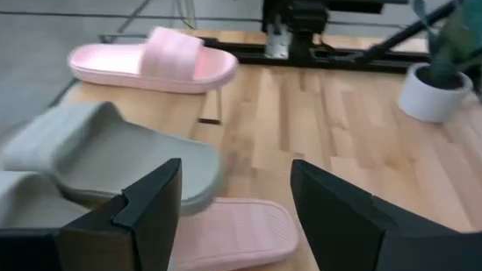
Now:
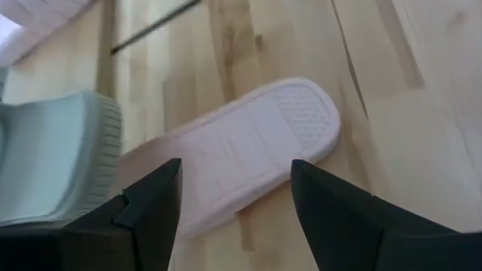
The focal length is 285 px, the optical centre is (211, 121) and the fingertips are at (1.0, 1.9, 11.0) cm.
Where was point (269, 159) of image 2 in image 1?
[254, 244]
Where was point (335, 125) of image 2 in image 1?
[295, 242]
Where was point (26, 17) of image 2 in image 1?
[148, 75]
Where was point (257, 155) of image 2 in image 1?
[246, 239]
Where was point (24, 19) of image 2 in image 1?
[146, 74]
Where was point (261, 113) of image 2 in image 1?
[255, 214]
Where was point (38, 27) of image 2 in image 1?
[144, 81]
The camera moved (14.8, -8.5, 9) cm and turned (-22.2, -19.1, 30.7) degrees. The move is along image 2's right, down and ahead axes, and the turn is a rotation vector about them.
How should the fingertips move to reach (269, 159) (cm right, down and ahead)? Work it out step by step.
Match in image 1: (254, 244)
Lens distortion: small
Without the rotation = (254, 244) rotated by (22.2, 19.1, -30.7) degrees = (384, 72)
Shift in x = 384 - 269 = 115 px
Pixels from centre = 384 - 211 = 173 px
Depth = (focal length * move right - pixels from centre * move ahead) / shift = (285 * 14.8 - 173 * 9) / 115 = (4218 - 1557) / 115 = 2661 / 115 = 23.1 cm
Right of the camera = (x - centre x) * depth / focal length = (269 - 211) * 23.1 / 285 = 4.7 cm
Down from the camera = (y - centre y) * depth / focal length = (159 - 121) * 23.1 / 285 = 3.1 cm
Offset = (right, down, depth) - fingertips = (4.7, 3.1, 23.1) - (1.0, 1.9, 11.0) = (3.7, 1.2, 12.1) cm
Would the fingertips close on that exact spot? no
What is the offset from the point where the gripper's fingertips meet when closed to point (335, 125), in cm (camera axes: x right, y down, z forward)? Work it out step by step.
Match in image 1: (295, 242)
Lens distortion: small
Without the rotation = (295, 242) rotated by (22.2, 19.1, -30.7) degrees = (433, 46)
Shift in x = 433 - 335 = 98 px
Pixels from centre = 433 - 211 = 222 px
Depth = (focal length * move right - pixels from centre * move ahead) / shift = (285 * 14.8 - 222 * 9) / 98 = (4218 - 1998) / 98 = 2220 / 98 = 22.7 cm
Right of the camera = (x - centre x) * depth / focal length = (335 - 211) * 22.7 / 285 = 9.9 cm
Down from the camera = (y - centre y) * depth / focal length = (125 - 121) * 22.7 / 285 = 0.3 cm
Offset = (right, down, depth) - fingertips = (9.9, 0.3, 22.7) - (1.0, 1.9, 11.0) = (8.9, -1.6, 11.7) cm
Would the fingertips close on that exact spot? no
